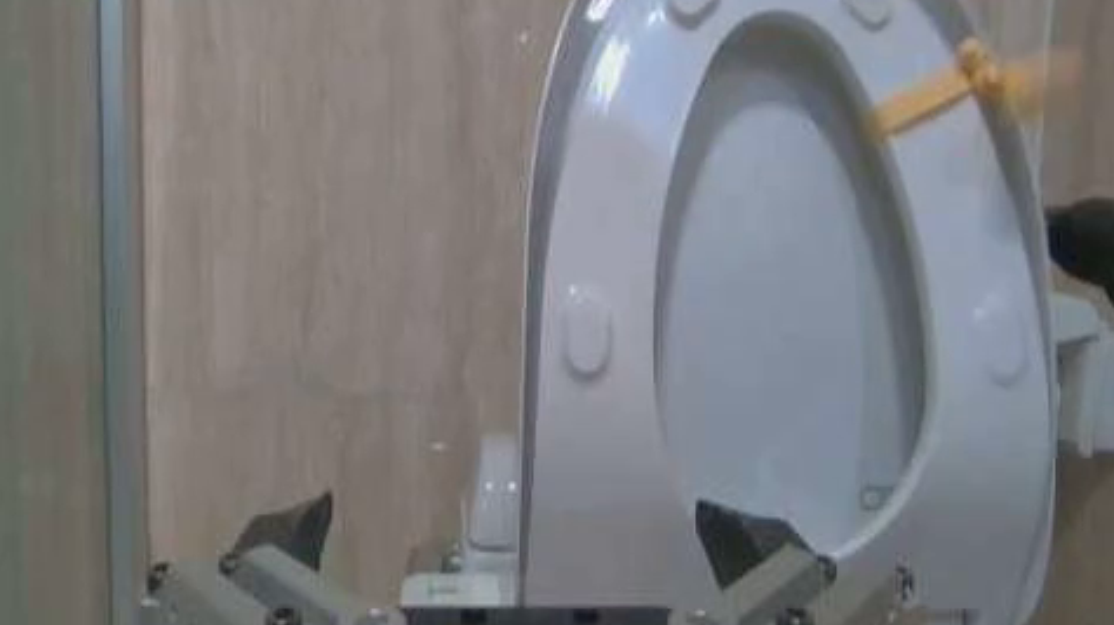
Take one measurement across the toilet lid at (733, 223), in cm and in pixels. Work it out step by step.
True size ≈ 35.6 cm
Edges: (529, 223), (1039, 223)
Size in pixels = 1039 − 529 = 510 px
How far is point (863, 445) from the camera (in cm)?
59.7
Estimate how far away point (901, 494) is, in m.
0.518
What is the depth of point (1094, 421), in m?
0.775
